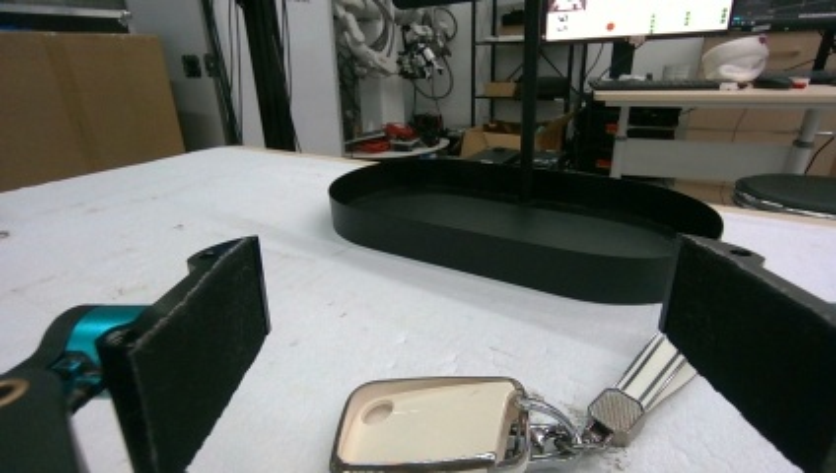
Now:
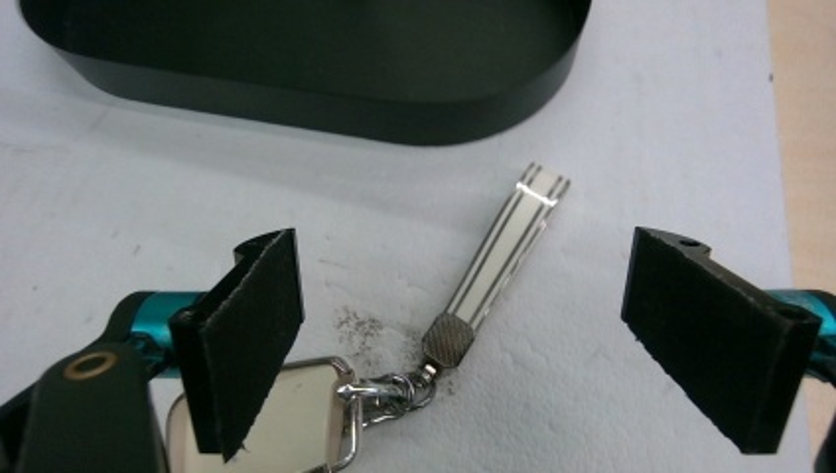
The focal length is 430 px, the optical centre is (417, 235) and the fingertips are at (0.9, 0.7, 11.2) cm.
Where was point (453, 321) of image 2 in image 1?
[621, 396]
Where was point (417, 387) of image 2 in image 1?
[583, 440]
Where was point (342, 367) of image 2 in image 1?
[516, 384]
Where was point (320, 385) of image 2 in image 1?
[496, 393]
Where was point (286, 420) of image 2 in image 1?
[460, 414]
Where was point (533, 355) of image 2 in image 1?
[712, 459]
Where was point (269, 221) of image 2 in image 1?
[450, 318]
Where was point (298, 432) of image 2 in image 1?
[473, 424]
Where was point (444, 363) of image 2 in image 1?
[613, 426]
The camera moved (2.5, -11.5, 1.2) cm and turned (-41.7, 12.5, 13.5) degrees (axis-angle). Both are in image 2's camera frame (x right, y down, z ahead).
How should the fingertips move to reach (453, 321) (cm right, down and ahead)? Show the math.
Match in image 1: (621, 396)
Lens distortion: small
With the camera's turn undone = (621, 396) rotated by (41.7, -12.5, -13.5) degrees = (511, 29)
Shift in y = 29 − 321 = -292 px
Pixels from centre = 29 − 235 = -206 px
Depth = (focal length × move down − pixels from centre × move ahead) / shift = (430 × (-11.5) − (-206) × 1.2) / (-292) = (-4945 − (-247.2)) / (-292) = -4697.8 / (-292) = 16.1 cm
Right of the camera = (x − centre x) × depth / focal length = (453 − 417) × 16.1 / 430 = 1.3 cm
Down from the camera = (y − centre y) × depth / focal length = (321 − 235) × 16.1 / 430 = 3.2 cm
Offset = (right, down, depth) − fingertips = (1.3, 3.2, 16.1) − (0.9, 0.7, 11.2) = (0.4, 2.5, 4.9) cm
If I closed now, would that point be between the fingertips? no
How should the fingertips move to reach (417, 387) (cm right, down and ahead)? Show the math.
Match in image 1: (583, 440)
Lens distortion: small
With the camera's turn undone = (583, 440) rotated by (41.7, -12.5, -13.5) degrees = (478, 80)
Shift in y = 80 − 387 = -307 px
Pixels from centre = 80 − 235 = -155 px
Depth = (focal length × move down − pixels from centre × move ahead) / shift = (430 × (-11.5) − (-155) × 1.2) / (-307) = (-4945 − (-186)) / (-307) = -4759 / (-307) = 15.5 cm
Right of the camera = (x − centre x) × depth / focal length = (417 − 417) × 15.5 / 430 = 0.0 cm
Down from the camera = (y − centre y) × depth / focal length = (387 − 235) × 15.5 / 430 = 5.5 cm
Offset = (right, down, depth) − fingertips = (0.0, 5.5, 15.5) − (0.9, 0.7, 11.2) = (-0.9, 4.8, 4.3) cm
If I closed now, would that point be between the fingertips? no
